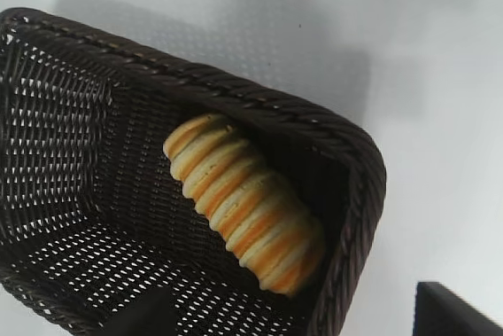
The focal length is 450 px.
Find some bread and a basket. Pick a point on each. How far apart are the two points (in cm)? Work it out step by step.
Bread: at (249, 202), depth ≈ 29.6 cm
Basket: at (99, 226), depth ≈ 38.3 cm
Difference across the image ≈ 13.4 cm
Depth difference = 38.3 - 29.6 = 8.7 cm
Distance = √(difference across the image² + depth difference²) = √(13.4² + 8.7²) = 16.0 cm
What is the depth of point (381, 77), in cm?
30.5
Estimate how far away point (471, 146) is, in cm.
28.8
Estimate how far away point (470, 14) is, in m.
0.285
